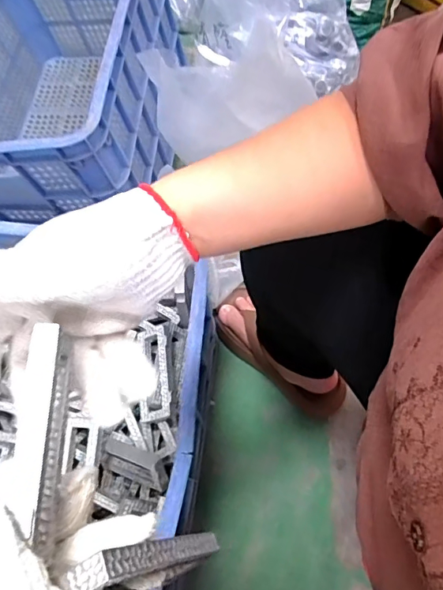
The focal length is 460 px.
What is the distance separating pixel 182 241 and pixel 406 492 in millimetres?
178

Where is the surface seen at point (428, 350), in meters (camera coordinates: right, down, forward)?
(0.107, 0.028, 0.218)

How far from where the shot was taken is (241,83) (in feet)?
1.837

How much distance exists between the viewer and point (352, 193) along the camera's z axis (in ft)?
0.949

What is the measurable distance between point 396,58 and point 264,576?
67.1 centimetres

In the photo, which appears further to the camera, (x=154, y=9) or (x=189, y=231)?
(x=154, y=9)

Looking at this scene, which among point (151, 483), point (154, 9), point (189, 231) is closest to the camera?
point (189, 231)

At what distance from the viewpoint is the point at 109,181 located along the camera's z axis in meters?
0.667

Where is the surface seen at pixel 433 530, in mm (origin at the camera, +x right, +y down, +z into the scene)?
(92, 100, 186)

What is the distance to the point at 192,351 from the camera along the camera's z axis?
49.7 cm

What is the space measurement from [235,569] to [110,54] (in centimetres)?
73.1

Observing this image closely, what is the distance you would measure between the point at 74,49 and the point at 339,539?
1.079 meters

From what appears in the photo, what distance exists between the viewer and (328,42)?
0.864 meters

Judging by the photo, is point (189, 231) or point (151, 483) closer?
point (189, 231)

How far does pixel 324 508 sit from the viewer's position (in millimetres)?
673

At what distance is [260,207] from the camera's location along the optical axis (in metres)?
0.277

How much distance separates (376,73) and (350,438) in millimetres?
576

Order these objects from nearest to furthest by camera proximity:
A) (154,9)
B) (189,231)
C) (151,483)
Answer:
(189,231)
(151,483)
(154,9)

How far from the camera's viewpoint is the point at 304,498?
68.2 centimetres

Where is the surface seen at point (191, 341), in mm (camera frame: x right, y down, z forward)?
(-25, 50, 502)

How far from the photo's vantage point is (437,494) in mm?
191

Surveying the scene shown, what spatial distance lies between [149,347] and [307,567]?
38.7 cm
